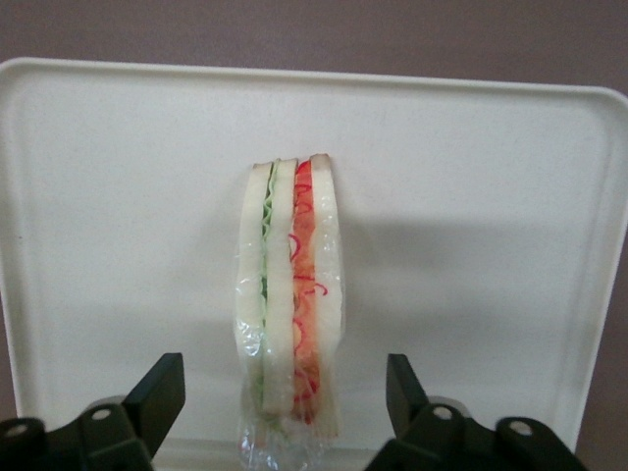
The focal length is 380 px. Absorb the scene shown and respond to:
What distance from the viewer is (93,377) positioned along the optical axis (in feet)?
0.855

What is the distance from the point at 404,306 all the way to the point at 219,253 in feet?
0.405

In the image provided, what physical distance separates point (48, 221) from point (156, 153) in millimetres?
83

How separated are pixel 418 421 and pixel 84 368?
0.246m

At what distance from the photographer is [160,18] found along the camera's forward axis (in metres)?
0.213

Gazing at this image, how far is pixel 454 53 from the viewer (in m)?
0.214

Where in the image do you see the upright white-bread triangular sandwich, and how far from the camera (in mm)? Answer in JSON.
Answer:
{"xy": [291, 304], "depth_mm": 170}

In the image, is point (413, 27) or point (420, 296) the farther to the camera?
point (420, 296)

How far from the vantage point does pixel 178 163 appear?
0.751 feet

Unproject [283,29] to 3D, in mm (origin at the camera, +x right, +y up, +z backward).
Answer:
(-19, 119, -213)

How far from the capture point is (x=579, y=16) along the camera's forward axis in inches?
8.20

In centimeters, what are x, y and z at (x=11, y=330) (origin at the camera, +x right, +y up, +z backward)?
(-20.4, -6.0, -25.3)

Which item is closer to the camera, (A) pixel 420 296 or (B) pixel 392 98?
(B) pixel 392 98

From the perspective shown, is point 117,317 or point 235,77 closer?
point 235,77

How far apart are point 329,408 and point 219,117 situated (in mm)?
169

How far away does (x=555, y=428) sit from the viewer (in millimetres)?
263

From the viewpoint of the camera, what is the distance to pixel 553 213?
231mm

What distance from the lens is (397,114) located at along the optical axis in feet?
0.724
